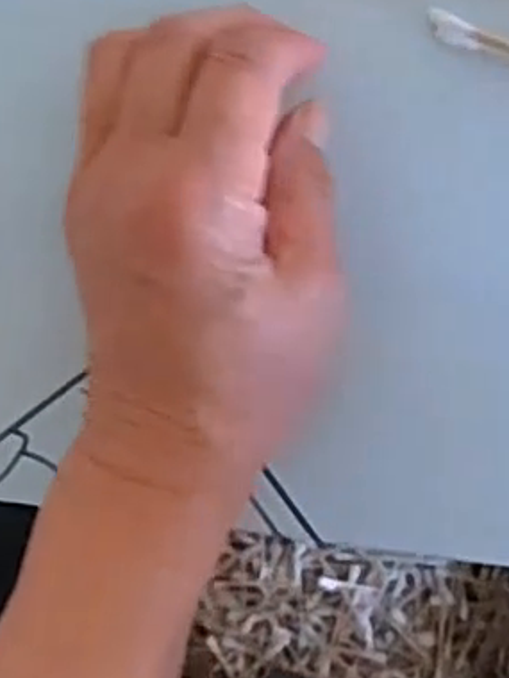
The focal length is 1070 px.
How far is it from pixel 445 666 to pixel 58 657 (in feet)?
1.610

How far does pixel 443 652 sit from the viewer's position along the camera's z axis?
720 mm

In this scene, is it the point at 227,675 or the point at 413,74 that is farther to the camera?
the point at 227,675

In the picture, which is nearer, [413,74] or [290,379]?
[290,379]

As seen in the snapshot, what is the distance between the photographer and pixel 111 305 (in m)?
0.283

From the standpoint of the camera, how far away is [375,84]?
0.324 m

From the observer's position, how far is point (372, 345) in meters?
0.339

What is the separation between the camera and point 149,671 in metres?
0.280

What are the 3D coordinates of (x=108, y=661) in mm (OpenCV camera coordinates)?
(-34, 76, 278)

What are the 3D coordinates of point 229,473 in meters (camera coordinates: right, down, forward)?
(-0.006, 0.033, 0.283)

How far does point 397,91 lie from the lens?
0.324 meters

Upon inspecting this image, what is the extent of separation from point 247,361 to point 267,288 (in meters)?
0.019

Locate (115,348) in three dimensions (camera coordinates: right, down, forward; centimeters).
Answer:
(-3.6, 0.2, 28.5)

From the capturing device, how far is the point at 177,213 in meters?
0.257

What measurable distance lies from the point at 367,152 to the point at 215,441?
107mm

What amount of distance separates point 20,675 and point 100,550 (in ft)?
0.113

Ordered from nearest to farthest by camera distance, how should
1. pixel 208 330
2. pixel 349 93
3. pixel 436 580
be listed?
pixel 208 330 < pixel 349 93 < pixel 436 580

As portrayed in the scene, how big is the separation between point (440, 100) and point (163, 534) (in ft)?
0.496

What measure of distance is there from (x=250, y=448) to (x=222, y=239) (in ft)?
0.192

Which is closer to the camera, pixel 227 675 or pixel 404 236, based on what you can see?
pixel 404 236

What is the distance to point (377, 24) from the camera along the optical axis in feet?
1.053

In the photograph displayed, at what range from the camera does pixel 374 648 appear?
0.709m

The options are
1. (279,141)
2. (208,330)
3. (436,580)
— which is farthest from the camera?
(436,580)
